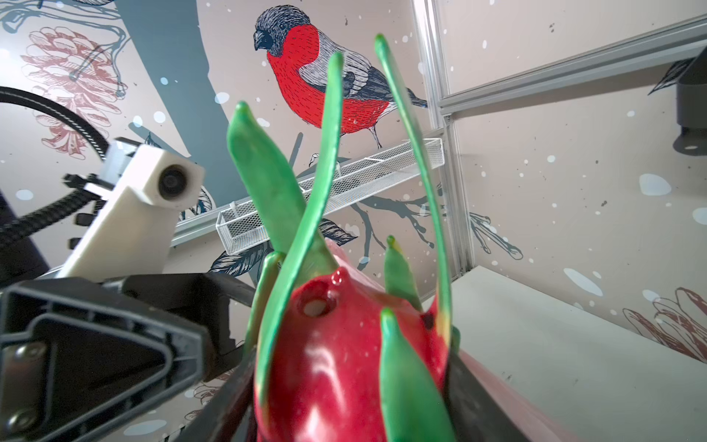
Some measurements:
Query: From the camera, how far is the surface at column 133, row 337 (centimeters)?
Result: 9.6 cm, roughly.
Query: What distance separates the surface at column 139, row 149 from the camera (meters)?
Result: Looks like 0.148 m.
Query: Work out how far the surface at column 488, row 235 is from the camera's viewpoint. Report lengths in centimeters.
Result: It's about 64.7 cm away.
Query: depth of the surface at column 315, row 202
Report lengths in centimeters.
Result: Estimated at 6.7 cm.
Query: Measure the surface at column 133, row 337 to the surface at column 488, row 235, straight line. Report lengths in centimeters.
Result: My estimate is 70.5 cm.
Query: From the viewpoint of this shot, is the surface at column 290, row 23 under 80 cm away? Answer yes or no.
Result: Yes
